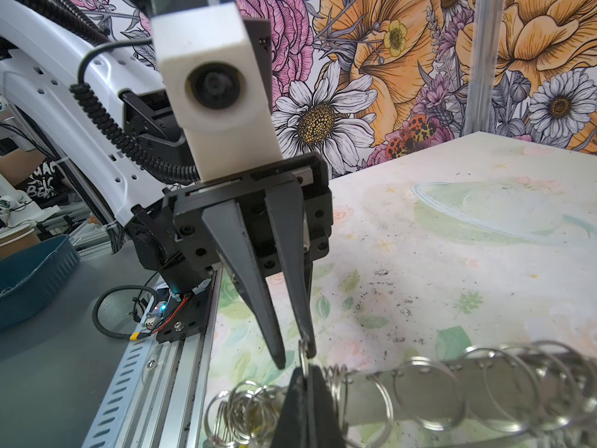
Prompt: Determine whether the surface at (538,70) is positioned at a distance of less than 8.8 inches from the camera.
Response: No.

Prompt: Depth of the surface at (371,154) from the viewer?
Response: About 71.7 centimeters.

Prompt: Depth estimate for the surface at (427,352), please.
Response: About 24.1 centimeters.

